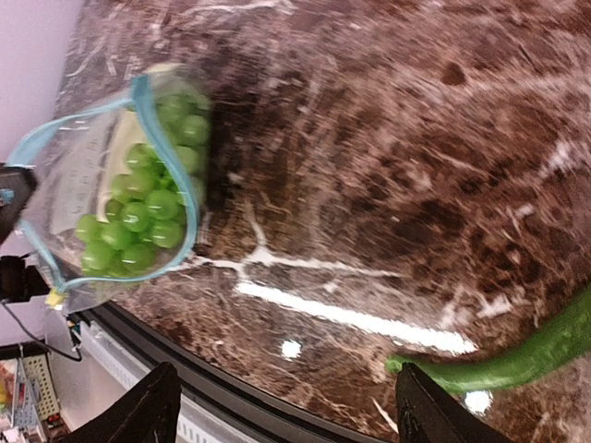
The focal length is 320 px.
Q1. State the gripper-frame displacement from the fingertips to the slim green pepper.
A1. 134 millimeters to the right / 32 millimeters down / 17 millimeters forward

